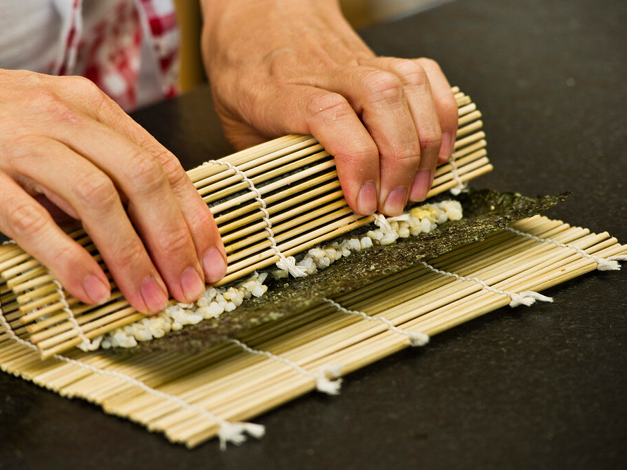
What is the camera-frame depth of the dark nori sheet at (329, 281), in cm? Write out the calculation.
Edge pixels: (156, 349), (519, 193)
True size across the line of sight ≈ 19.4 cm
Size in pixels = sqrt((519 - 156)^2 + (349 - 193)^2) = 395 px
Focal length ≈ 1850 px
Distance from the camera = focal length * true size / size in pixels = 1850 * 19.4 / 395 = 90.9 cm
